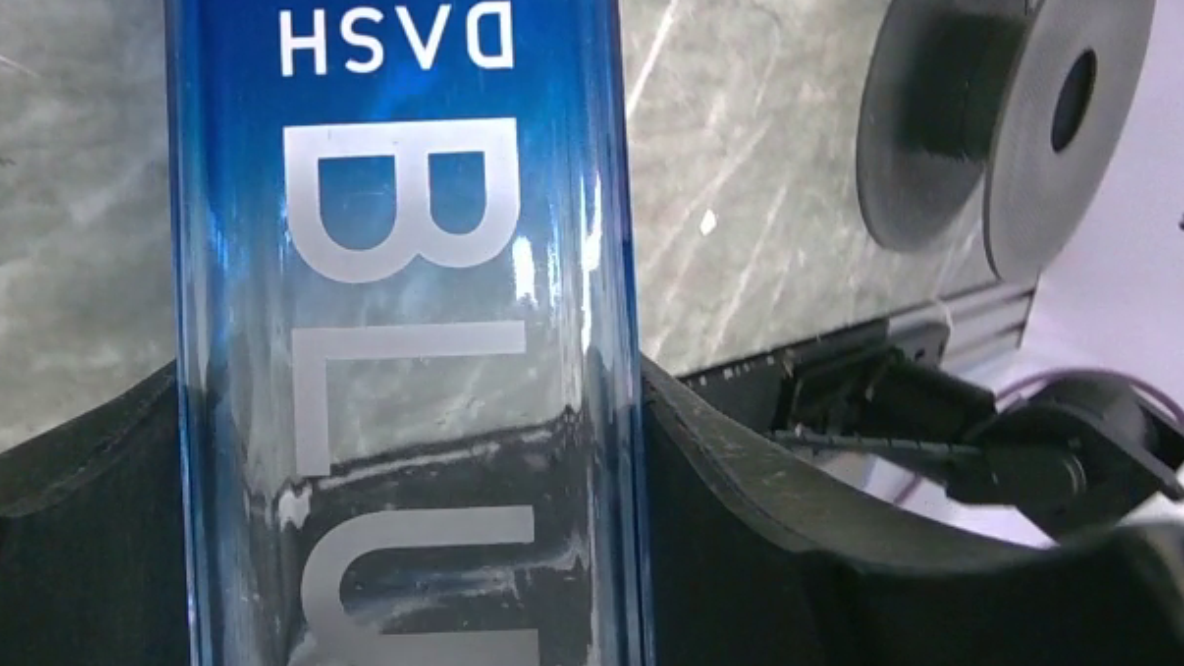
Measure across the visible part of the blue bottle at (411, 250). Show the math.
Actual size ≈ 5.7 cm
Edges: (177, 260), (628, 242)
Apparent size = sqrt((628 - 177)^2 + (260 - 242)^2) = 451 px
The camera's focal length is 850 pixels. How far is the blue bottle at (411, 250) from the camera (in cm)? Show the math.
Depth = focal length * actual size / apparent size = 850 * 5.7 / 451 = 10.7 cm
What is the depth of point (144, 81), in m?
0.202
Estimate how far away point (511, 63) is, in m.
0.106
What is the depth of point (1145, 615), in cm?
3.6
